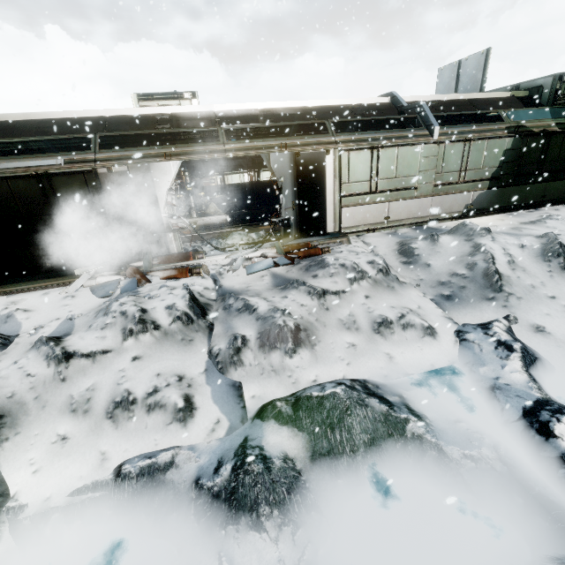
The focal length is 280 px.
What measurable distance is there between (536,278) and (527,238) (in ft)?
6.61

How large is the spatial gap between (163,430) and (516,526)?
4522 millimetres

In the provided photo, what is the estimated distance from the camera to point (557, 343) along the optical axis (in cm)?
548

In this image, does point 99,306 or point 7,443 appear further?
point 99,306

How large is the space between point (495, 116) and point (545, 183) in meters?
5.78

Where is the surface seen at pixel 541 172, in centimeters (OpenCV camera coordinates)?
(1026, -435, 1119)

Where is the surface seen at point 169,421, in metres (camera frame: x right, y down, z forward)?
(-1.70, 2.10, 4.26)

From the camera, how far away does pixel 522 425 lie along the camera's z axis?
4.03 meters

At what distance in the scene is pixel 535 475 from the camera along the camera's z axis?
357 cm

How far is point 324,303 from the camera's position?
6168 millimetres

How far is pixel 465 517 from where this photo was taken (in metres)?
3.29

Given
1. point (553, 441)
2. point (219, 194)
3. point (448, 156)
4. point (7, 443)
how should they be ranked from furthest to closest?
point (219, 194)
point (448, 156)
point (7, 443)
point (553, 441)

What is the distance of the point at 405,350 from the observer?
5.54m

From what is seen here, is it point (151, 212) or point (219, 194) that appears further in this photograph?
point (219, 194)

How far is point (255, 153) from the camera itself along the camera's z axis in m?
8.66

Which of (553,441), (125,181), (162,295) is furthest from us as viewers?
(125,181)

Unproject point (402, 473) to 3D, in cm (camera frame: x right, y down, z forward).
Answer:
(157, 251, 371)

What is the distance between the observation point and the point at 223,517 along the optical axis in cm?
327

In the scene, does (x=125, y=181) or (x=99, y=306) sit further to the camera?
(x=125, y=181)

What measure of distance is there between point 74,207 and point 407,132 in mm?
10756

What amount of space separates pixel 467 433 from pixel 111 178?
9.80 m

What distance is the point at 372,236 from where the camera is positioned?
10.1 m

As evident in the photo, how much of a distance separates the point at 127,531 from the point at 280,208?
24.9ft
